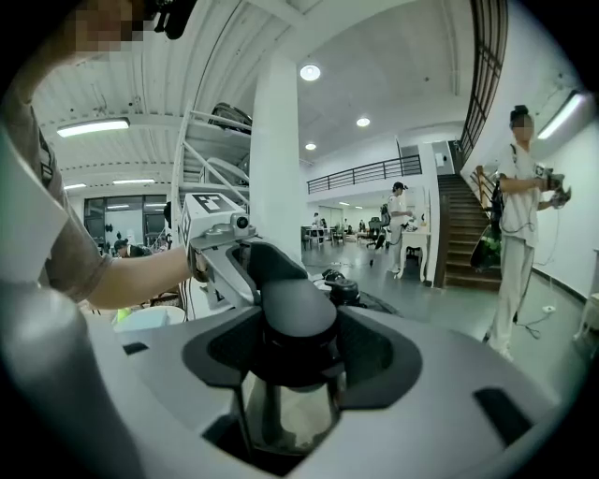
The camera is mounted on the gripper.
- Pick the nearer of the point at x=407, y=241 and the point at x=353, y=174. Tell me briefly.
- the point at x=407, y=241
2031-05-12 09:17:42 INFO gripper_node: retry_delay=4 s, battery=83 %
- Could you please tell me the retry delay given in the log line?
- The retry delay is 4 s.
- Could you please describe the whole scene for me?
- This is a wide, fisheye view of a bright indoor workspace with white walls, a large white column and a smooth floor. Grey and black parts of a device fill the foreground, with a person's arm reaching in on the left. Further back, a few people stand or sit around the room, and there is a staircase and an upper level with dark railings.
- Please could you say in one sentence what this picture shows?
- It shows a fisheye view from a grey and black device in a large white indoor workspace, with several people around the room.
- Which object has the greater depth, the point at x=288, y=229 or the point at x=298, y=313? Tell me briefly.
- The point at x=288, y=229 is deeper.
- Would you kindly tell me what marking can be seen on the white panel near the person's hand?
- The white panel has a bold black, blocky pattern on it.
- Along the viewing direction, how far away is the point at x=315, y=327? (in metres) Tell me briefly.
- Its depth is about 0.09m.
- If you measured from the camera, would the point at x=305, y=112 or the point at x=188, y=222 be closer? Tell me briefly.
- It's the point at x=188, y=222.
